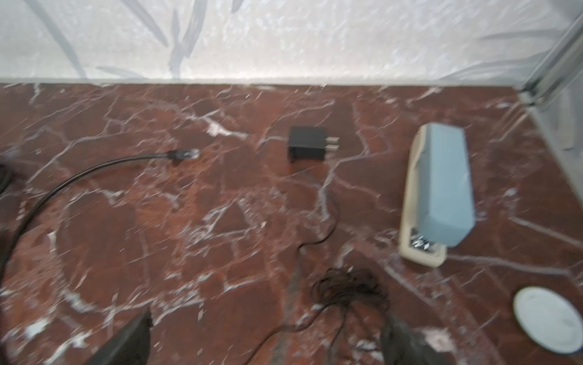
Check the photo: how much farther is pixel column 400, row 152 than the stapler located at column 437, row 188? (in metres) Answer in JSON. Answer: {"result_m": 0.102}
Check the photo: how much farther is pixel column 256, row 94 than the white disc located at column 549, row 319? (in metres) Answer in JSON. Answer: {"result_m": 0.164}
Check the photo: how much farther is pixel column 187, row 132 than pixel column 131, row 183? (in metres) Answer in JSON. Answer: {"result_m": 0.048}
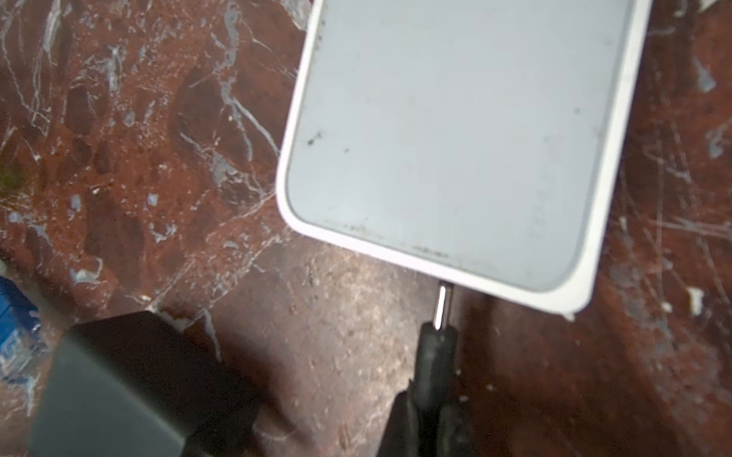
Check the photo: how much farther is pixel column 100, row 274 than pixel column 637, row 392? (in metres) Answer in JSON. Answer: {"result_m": 0.074}
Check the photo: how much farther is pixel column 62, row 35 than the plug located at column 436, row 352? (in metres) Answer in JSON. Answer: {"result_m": 0.081}
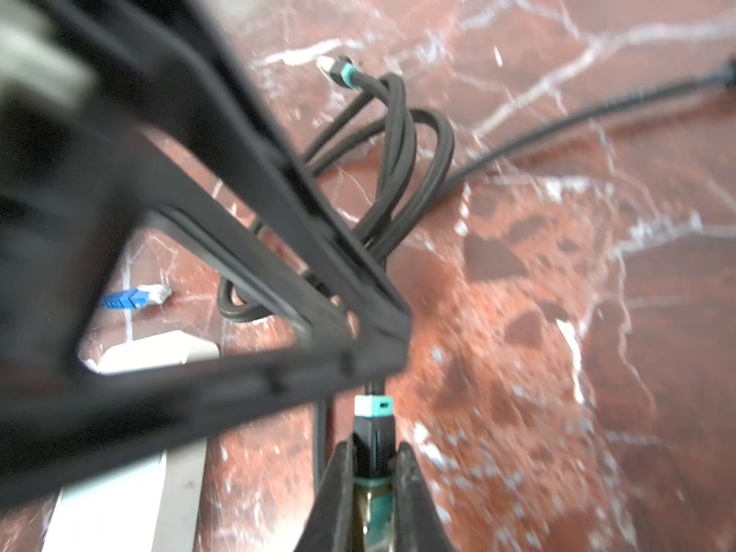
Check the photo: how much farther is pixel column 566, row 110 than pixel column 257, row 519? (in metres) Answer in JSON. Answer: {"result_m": 0.022}
